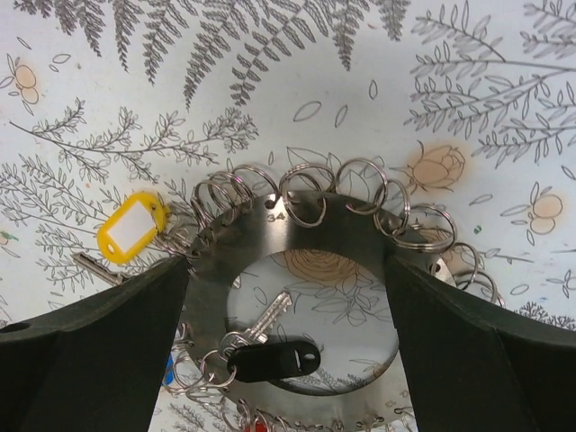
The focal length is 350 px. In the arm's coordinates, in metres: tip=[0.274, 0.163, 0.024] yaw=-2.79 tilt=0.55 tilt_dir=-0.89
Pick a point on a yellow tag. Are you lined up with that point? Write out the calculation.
Yellow tag: at (130, 229)
Spot straight below the gripper: (290, 253)
Error right in the image ≈ -0.078 m
Error up in the image ≈ 0.007 m
Image right, in the arm's axes = (cos(yaw), sin(yaw)) = (cos(-2.79), sin(-2.79)) = (-0.939, -0.344)
Image up, in the arm's axes = (-sin(yaw), cos(yaw)) = (0.344, -0.939)
Move = error right * image right + error up * image up = -0.078 * (-0.939, -0.344) + 0.007 * (0.344, -0.939) = (0.076, 0.020) m
Target = tip + move = (0.274, 0.163) + (0.076, 0.020) = (0.350, 0.183) m
Distance to move = sqrt(0.076^2 + 0.020^2) = 0.079 m
Lined up (within 0.02 m)? 0.079 >= 0.02, so no
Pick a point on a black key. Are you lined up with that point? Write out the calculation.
Black key: at (268, 362)
Spot straight below the gripper: (290, 253)
Error right in the image ≈ -0.012 m
Error up in the image ≈ -0.061 m
Image right, in the arm's axes = (cos(yaw), sin(yaw)) = (cos(-2.79), sin(-2.79)) = (-0.939, -0.344)
Image up, in the arm's axes = (-sin(yaw), cos(yaw)) = (0.344, -0.939)
Move = error right * image right + error up * image up = -0.012 * (-0.939, -0.344) + (-0.061) * (0.344, -0.939) = (-0.010, 0.061) m
Target = tip + move = (0.274, 0.163) + (-0.010, 0.061) = (0.264, 0.224) m
Distance to move = sqrt((-0.010)^2 + 0.061^2) = 0.062 m
Lined up (within 0.02 m)? 0.062 >= 0.02, so no
